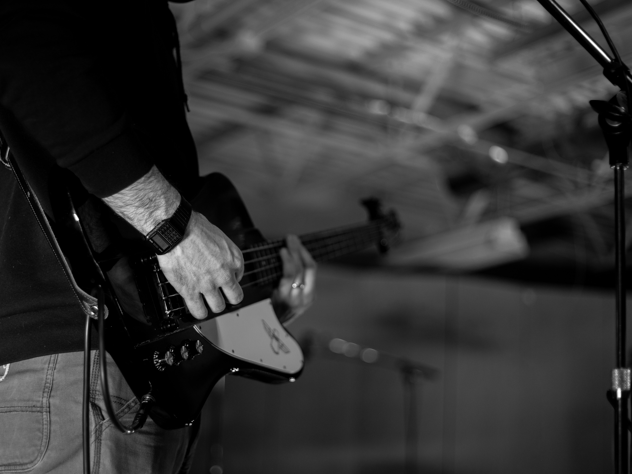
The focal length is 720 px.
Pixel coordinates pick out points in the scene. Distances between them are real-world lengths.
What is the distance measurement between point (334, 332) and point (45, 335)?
6.97 meters

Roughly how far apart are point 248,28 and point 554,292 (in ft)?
20.0

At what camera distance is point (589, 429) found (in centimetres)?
903

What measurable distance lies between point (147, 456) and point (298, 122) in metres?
5.44

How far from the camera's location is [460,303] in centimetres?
882

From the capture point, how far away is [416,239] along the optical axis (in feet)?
23.8

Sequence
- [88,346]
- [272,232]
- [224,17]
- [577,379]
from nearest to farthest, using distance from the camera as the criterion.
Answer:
[88,346] < [224,17] < [272,232] < [577,379]

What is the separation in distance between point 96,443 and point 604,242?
29.8 feet

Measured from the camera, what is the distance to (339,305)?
8061mm

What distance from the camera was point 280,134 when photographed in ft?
22.5

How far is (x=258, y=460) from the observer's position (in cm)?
740

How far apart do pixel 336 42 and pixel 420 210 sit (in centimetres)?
396

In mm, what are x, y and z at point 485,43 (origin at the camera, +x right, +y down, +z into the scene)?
(1202, -1370, 5228)

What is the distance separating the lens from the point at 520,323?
8.97 m

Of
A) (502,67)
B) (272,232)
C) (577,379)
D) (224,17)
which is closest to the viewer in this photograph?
(224,17)

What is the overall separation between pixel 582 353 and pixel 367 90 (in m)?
5.15

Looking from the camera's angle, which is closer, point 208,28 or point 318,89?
point 208,28

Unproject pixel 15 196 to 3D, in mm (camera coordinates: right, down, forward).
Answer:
(-488, -65, 1152)

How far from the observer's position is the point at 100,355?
1019 mm

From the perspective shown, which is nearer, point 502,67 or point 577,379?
point 502,67

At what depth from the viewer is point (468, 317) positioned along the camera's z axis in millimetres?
8814

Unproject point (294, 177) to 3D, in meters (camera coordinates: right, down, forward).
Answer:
(-0.20, -0.56, 6.81)

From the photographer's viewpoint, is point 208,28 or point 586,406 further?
point 586,406
